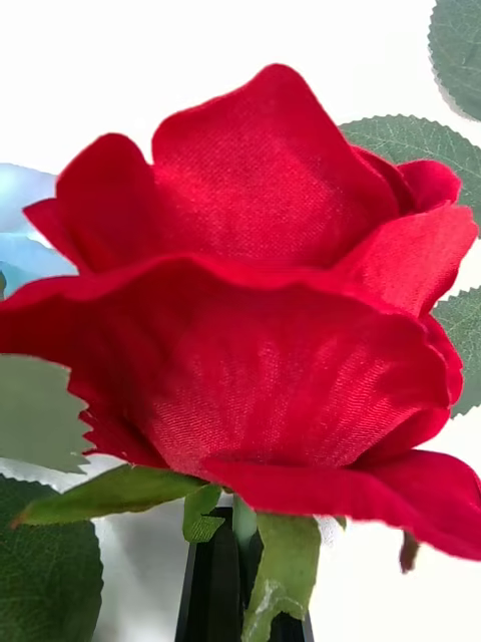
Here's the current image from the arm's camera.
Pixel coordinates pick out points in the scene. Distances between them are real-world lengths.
Q1. Could you work out the distance between pixel x=464, y=56 and pixel x=333, y=64?
A1. 3.8 centimetres

Q2. Could you work out the distance between pixel x=175, y=514 and pixel x=74, y=152?
A2. 11.1 centimetres

Q3. Could you work out the distance between pixel x=121, y=559 and pixel x=31, y=57?
A3. 15.7 centimetres

Q4. Please tell me the depth of pixel x=427, y=99 as seen from the camera.
A4. 11.5 centimetres

Q5. Distance of pixel x=464, y=56 from the lens?
A5. 11.5 centimetres

Q6. For this image, is pixel x=175, y=514 less than 8 centimetres away from the camera? Reply YES or NO.
A6. NO

Q7. Distance from camera to pixel x=333, y=64: does it exceed 30 centimetres? Reply YES or NO.
A7. NO

Q8. what is distance of pixel x=31, y=57 to the camera
A8. 12.8 centimetres

